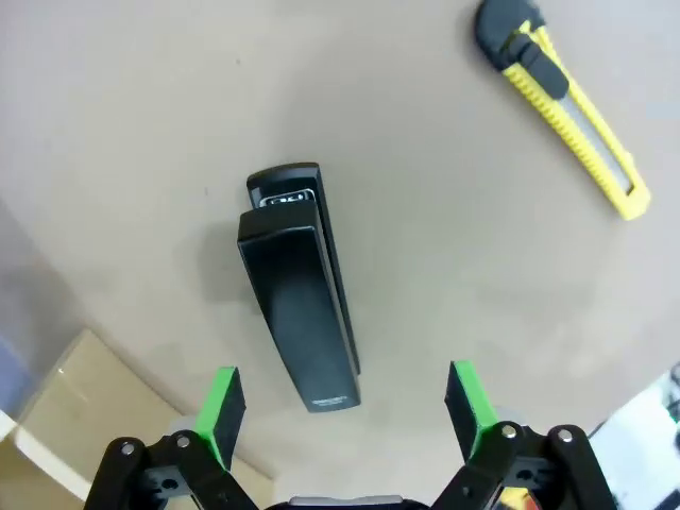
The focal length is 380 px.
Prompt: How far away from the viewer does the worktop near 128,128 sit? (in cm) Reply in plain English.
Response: The z-distance from the camera to the worktop near 128,128 is 15.0 cm.

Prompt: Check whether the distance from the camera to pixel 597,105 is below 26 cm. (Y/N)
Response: Y

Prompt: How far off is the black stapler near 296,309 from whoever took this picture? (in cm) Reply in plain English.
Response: From the viewpoint of this photo, the black stapler near 296,309 is 14.0 cm away.

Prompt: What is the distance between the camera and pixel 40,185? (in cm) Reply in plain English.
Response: Looking through the camera, pixel 40,185 is about 15.7 cm away.

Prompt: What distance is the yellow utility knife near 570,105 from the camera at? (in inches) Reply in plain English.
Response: Measured from the camera, the yellow utility knife near 570,105 is 5.9 in away.

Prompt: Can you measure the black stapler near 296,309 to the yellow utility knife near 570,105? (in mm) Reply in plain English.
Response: In the real scene, the black stapler near 296,309 and the yellow utility knife near 570,105 are separated by 156 mm, point to point.

